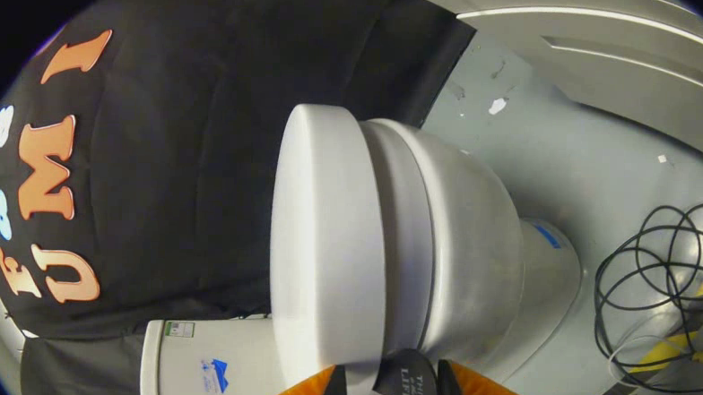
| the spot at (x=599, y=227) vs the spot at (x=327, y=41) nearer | The spot at (x=599, y=227). |
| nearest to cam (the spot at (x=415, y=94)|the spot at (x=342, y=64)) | The spot at (x=342, y=64). |
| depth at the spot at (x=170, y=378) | 35.1 centimetres. |
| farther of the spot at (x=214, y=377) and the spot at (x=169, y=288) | The spot at (x=169, y=288). |
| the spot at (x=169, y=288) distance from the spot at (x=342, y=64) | 133.7 centimetres. |
